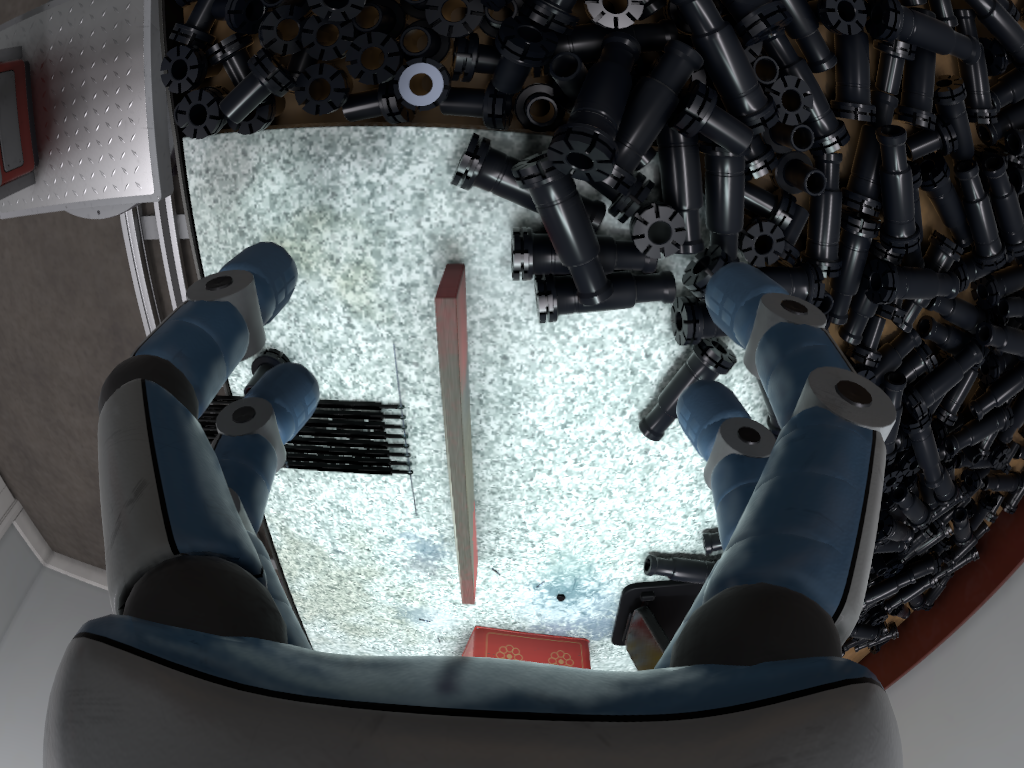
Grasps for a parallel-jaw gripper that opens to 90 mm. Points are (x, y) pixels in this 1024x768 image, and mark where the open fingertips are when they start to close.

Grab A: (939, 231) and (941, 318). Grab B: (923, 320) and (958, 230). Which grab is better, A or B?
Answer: A

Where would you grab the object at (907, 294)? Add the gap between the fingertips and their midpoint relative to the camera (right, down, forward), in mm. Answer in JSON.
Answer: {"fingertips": [[833, 257], [929, 182]], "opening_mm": 79, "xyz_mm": [202, -90, 220]}

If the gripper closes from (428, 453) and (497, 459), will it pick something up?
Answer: Yes

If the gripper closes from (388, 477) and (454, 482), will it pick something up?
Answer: No

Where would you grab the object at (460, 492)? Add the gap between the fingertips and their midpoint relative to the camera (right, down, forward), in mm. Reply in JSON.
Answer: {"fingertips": [[436, 455], [488, 456]], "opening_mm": 32, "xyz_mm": [-30, 44, 309]}

